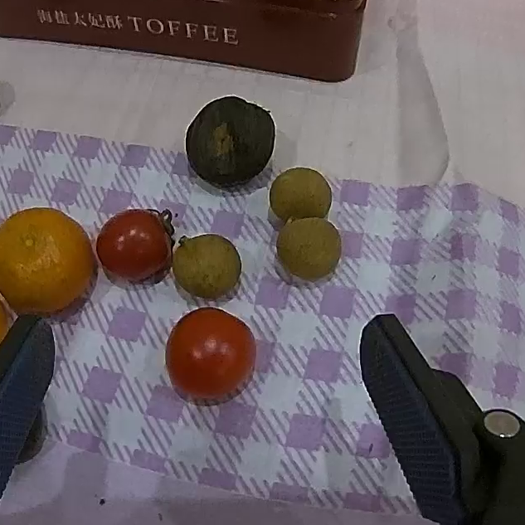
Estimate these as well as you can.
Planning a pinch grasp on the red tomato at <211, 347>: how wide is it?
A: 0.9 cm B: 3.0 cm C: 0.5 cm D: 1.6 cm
B
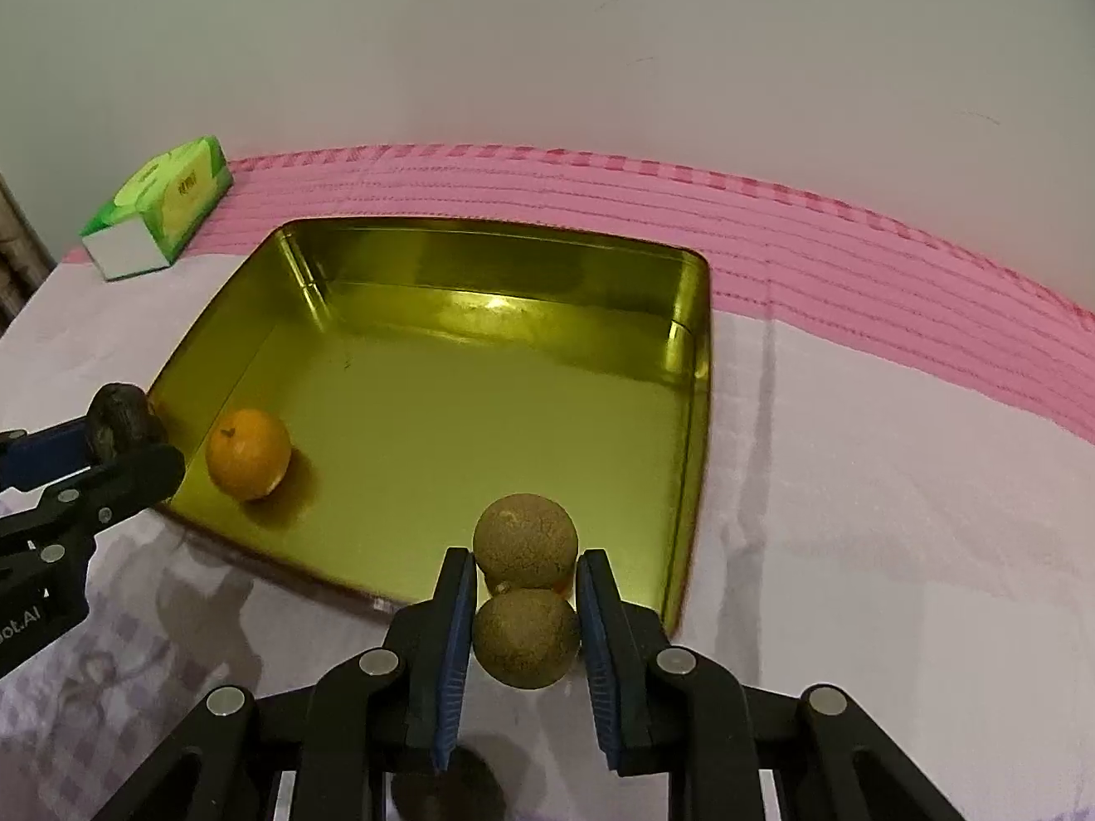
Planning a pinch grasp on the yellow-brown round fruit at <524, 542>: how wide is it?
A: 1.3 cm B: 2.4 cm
B
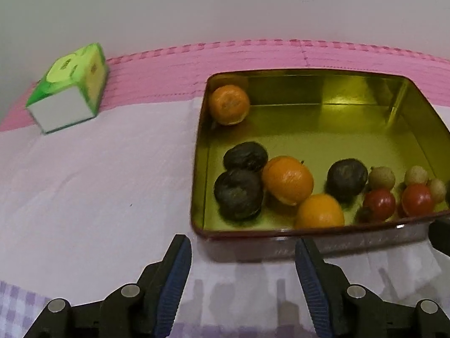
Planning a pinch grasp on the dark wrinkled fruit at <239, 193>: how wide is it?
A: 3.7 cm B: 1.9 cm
A
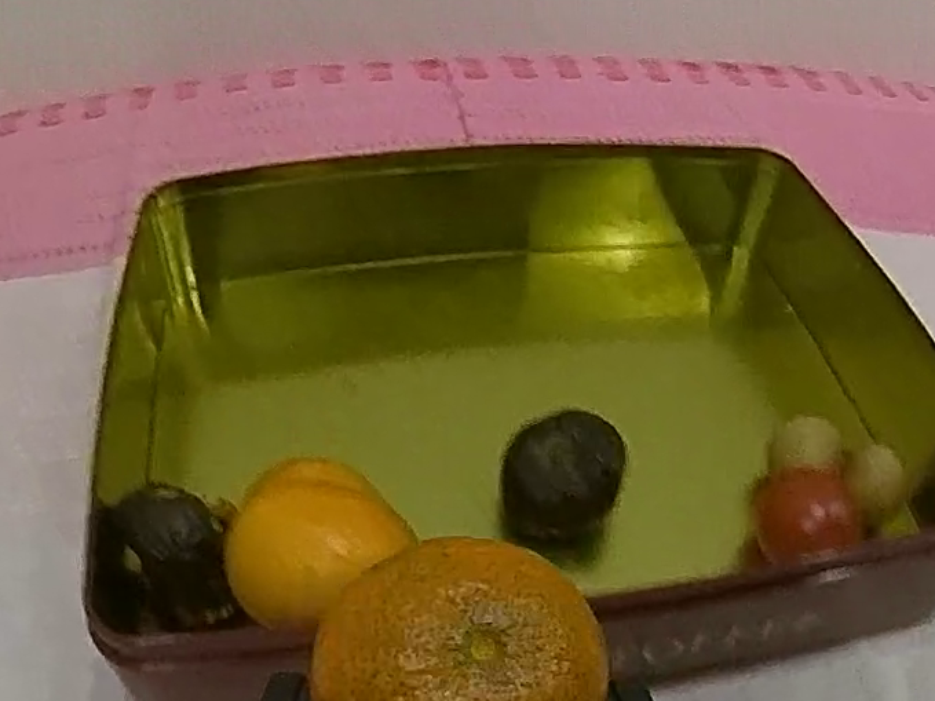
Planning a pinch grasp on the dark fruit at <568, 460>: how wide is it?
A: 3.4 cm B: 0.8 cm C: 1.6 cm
A
